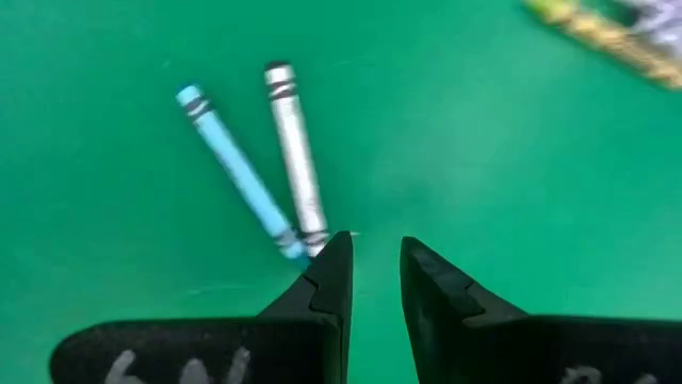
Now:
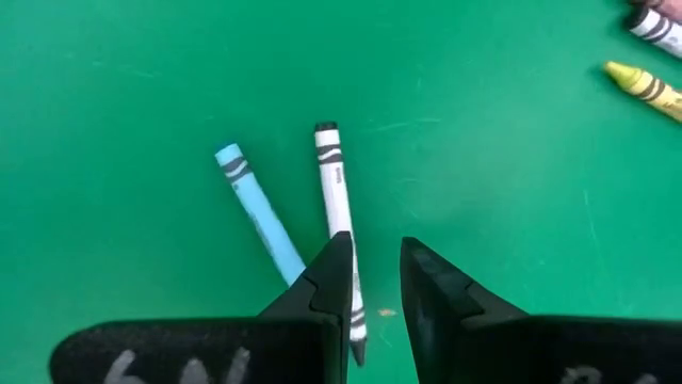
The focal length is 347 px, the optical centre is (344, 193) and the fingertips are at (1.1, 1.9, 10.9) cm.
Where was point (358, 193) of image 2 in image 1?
[313, 129]
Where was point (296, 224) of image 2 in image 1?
[257, 157]
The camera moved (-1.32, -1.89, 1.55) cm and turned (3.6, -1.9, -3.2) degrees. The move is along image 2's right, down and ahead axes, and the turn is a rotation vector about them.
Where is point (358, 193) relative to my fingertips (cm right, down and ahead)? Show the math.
In image 1: (313, 129)
Lens distortion: small
Without the rotation = (313, 129) rotated by (-3.6, 1.9, 3.2) degrees = (328, 150)
Shift in y = 150 - 193 = -43 px
Pixels from centre = 150 - 193 = -43 px
Depth = (focal length * move down - pixels from centre * move ahead) / shift = (347 * (-1.89) - (-43) * 1.55) / (-43) = (-655.83 - (-66.65)) / (-43) = -589.18 / (-43) = 13.7 cm
Right of the camera = (x - centre x) * depth / focal length = (358 - 344) * 13.7 / 347 = 0.6 cm
Down from the camera = (y - centre y) * depth / focal length = (193 - 193) * 13.7 / 347 = 0.0 cm
From the fingertips = (right, down, depth) - fingertips = (0.6, 0.0, 13.7) - (1.1, 1.9, 10.9) = (-0.5, -1.9, 2.8) cm
If I closed now, would that point be between the fingertips? no
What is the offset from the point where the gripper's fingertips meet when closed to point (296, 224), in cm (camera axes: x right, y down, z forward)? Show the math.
In image 1: (257, 157)
Lens distortion: small
Without the rotation = (257, 157) rotated by (-3.6, 1.9, 3.2) degrees = (271, 175)
Shift in y = 175 - 224 = -49 px
Pixels from centre = 175 - 193 = -18 px
Depth = (focal length * move down - pixels from centre * move ahead) / shift = (347 * (-1.89) - (-18) * 1.55) / (-49) = (-655.83 - (-27.9)) / (-49) = -627.93 / (-49) = 12.8 cm
Right of the camera = (x - centre x) * depth / focal length = (296 - 344) * 12.8 / 347 = -1.8 cm
Down from the camera = (y - centre y) * depth / focal length = (224 - 193) * 12.8 / 347 = 1.1 cm
From the fingertips = (right, down, depth) - fingertips = (-1.8, 1.1, 12.8) - (1.1, 1.9, 10.9) = (-2.9, -0.8, 1.9) cm
If I closed now, would that point be between the fingertips? no
